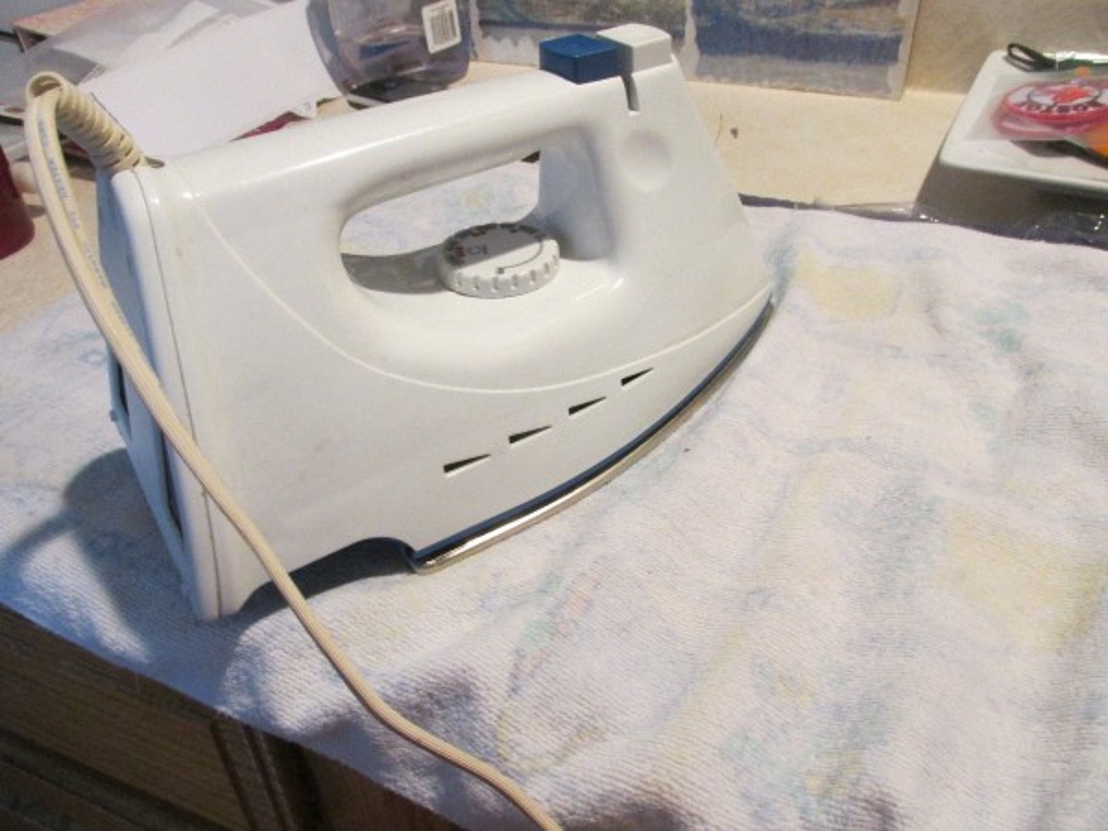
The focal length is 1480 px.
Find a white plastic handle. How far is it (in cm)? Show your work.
Position in the image: (405, 146)
Opposite edges: (191, 187), (623, 98)
Size in pixels = √((623 - 191)² + (187 - 98)²) = 441 px
Physical size ≈ 16.0 cm
Depth = focal length · physical size / size in pixels = 1480 · 16.0 / 441 = 53.7 cm
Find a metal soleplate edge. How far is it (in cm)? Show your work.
Position in the image: (590, 477)
Opposite edges: (420, 573), (770, 314)
Size in pixels = √((770 - 420)² + (573 - 314)²) = 435 px
Physical size ≈ 17.4 cm
Depth = focal length · physical size / size in pixels = 1480 · 17.4 / 435 = 59.2 cm
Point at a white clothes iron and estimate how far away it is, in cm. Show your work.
Position in the image: (442, 331)
Opposite edges: (120, 431), (730, 192)
Size in pixels = √((730 - 120)² + (431 - 192)²) = 655 px
Physical size ≈ 24.6 cm
Depth = focal length · physical size / size in pixels = 1480 · 24.6 / 655 = 55.6 cm
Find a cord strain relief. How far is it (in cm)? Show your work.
Position in the image: (89, 124)
Opposite edges: (36, 76), (132, 167)
Size in pixels = √((132 - 36)² + (167 - 76)²) = 132 px
Physical size ≈ 4.4 cm
Depth = focal length · physical size / size in pixels = 1480 · 4.4 / 132 = 49.3 cm
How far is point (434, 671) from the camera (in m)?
0.521
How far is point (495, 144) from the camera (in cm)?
55.4
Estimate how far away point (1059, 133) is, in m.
0.771
